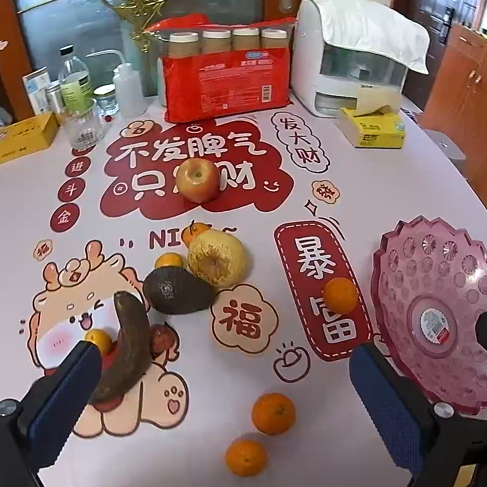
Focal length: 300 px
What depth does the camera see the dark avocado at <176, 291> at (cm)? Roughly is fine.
33

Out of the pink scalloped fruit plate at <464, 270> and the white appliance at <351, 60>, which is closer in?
pink scalloped fruit plate

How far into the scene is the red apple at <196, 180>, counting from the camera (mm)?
423

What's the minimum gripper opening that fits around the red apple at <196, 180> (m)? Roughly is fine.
0.07

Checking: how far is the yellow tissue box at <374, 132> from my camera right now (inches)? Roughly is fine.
20

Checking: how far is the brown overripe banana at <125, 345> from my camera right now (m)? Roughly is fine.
0.29

